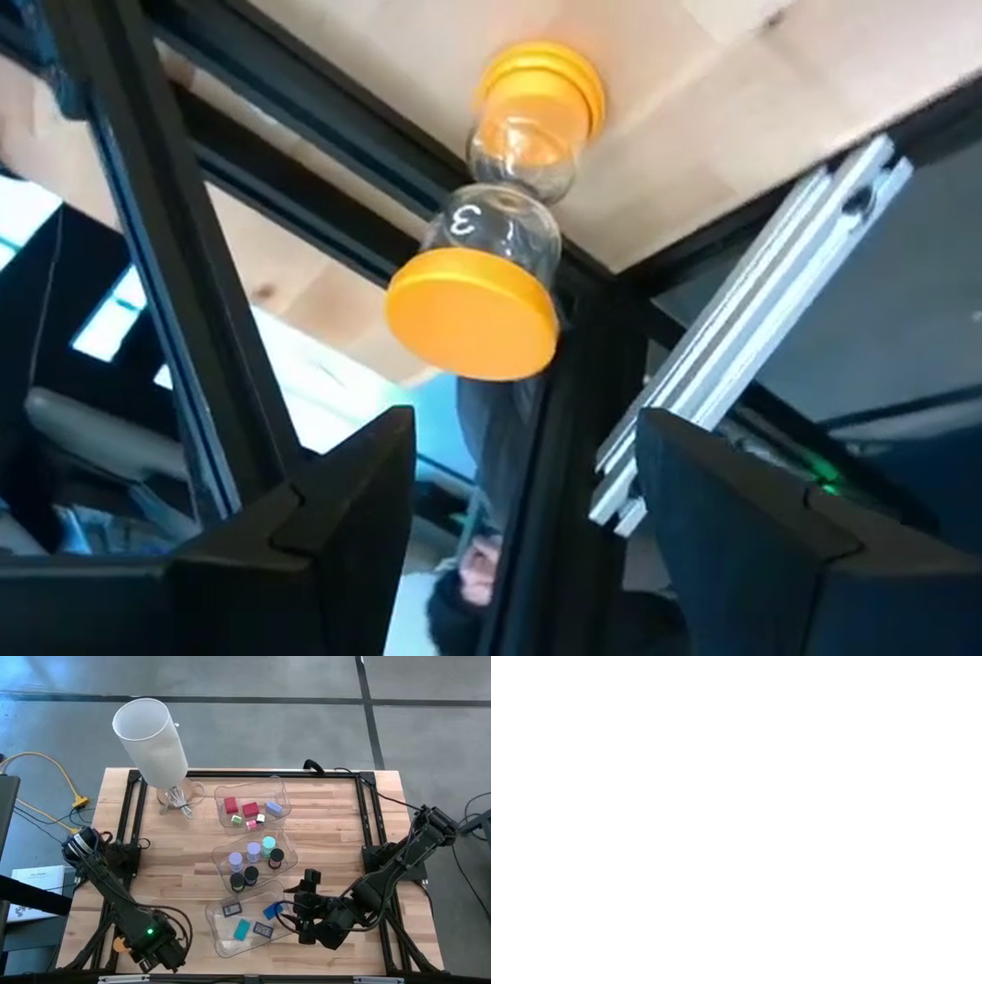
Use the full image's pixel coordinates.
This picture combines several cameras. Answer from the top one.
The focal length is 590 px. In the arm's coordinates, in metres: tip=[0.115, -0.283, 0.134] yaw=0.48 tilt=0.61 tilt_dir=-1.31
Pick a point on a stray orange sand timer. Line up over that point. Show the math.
Stray orange sand timer: at (504, 219)
Going straight down, the gripper lands at: (558, 88)
Error right in the picture ≈ -0.010 m
Error up in the picture ≈ -0.004 m
Picture right, in the arm's axes = (cos(yaw), sin(yaw)) = (cos(0.48), sin(0.48)) = (0.887, 0.462)
Picture up, in the arm's axes = (-sin(yaw), cos(yaw)) = (-0.462, 0.887)
Move = error right × picture right + error up × picture up = -0.010 × (0.887, 0.462) + (-0.004) × (-0.462, 0.887) = (-0.007, -0.008) m
New position = tip + move = (0.115, -0.283) + (-0.007, -0.008) = (0.108, -0.291) m
Distance to move = √((-0.007)² + (-0.008)²) = 0.011 m
Already lined up (within 0.02 m)? 0.011 < 0.02, so yes
